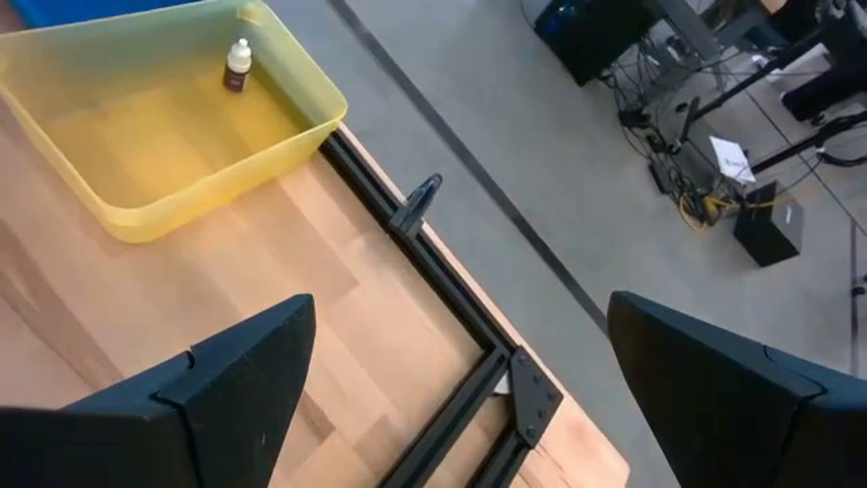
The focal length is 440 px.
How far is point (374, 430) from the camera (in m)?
0.315
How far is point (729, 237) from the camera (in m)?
2.499
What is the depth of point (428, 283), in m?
0.390
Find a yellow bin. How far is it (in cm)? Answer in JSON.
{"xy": [160, 143], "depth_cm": 32.5}
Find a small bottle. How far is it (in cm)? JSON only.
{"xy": [239, 60], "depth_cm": 34.8}
